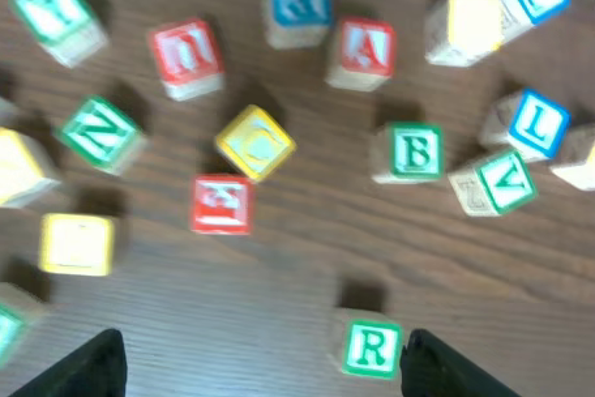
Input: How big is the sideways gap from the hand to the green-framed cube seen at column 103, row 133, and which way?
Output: Left by 8.1 centimeters
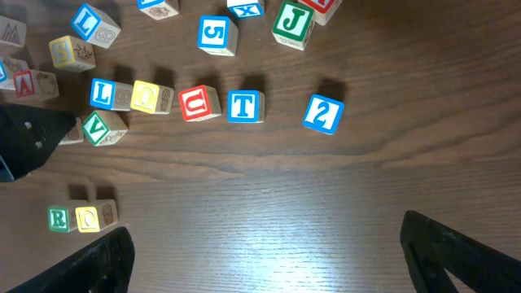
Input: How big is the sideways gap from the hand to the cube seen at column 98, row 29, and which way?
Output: Left by 17.4 centimeters
